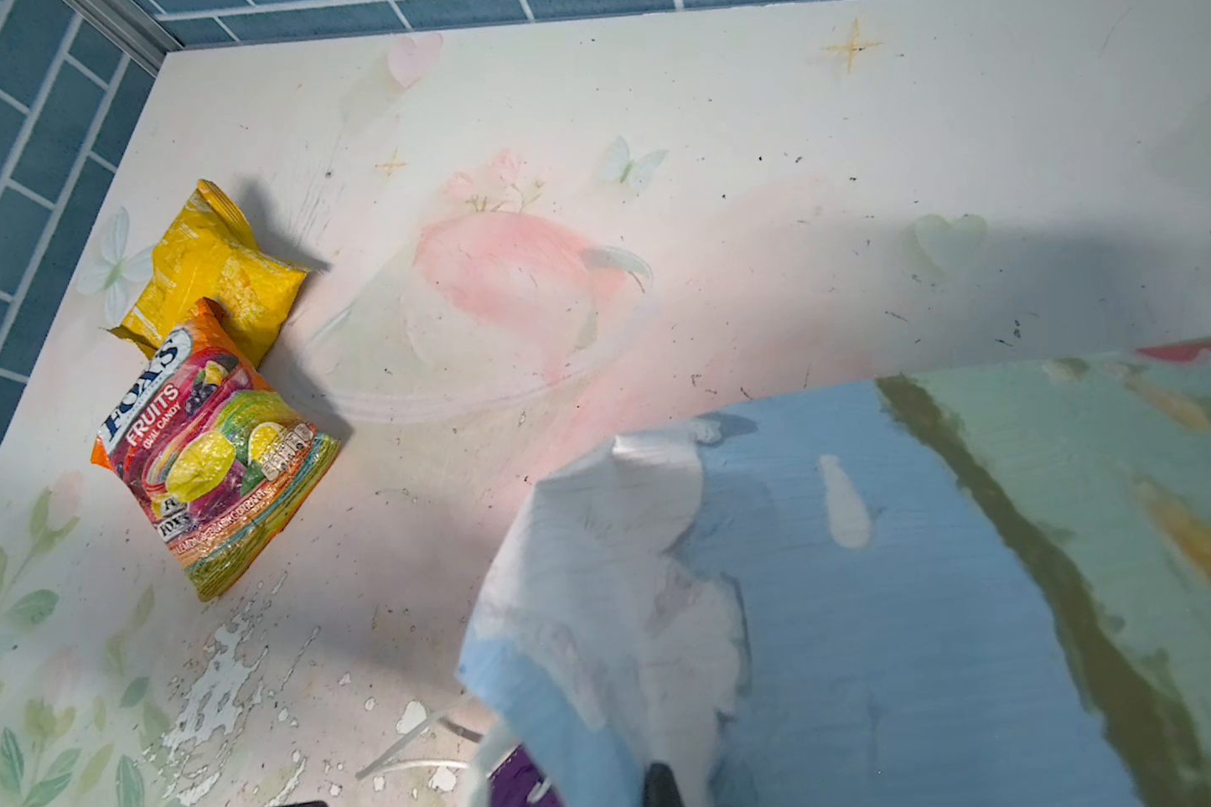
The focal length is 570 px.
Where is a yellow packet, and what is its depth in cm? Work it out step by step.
Location: (209, 261)
Edges: (153, 252), (277, 334)
Span in pixels = sqrt((277 - 153)**2 + (334 - 252)**2) = 149 px
Real span ~ 10.6 cm
Depth = focal length * real span / span in pixels = 570 * 10.6 / 149 = 40.6 cm
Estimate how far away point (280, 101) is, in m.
0.486
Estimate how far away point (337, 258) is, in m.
0.426
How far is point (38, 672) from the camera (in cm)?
41.8
